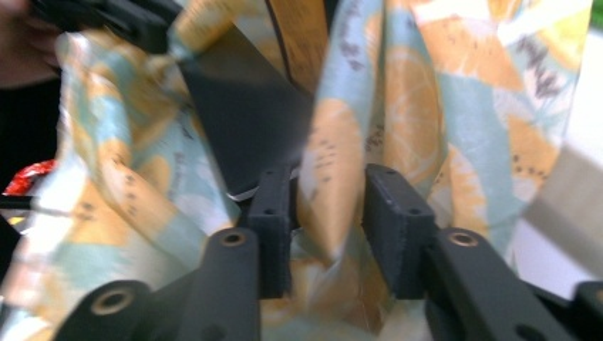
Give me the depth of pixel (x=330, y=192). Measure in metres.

0.093 m

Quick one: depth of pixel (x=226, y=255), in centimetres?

6.5 cm

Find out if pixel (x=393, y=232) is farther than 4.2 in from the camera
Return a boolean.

false

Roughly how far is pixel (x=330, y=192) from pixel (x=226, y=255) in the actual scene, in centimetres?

3.9 cm

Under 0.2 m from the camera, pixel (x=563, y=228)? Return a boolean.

true

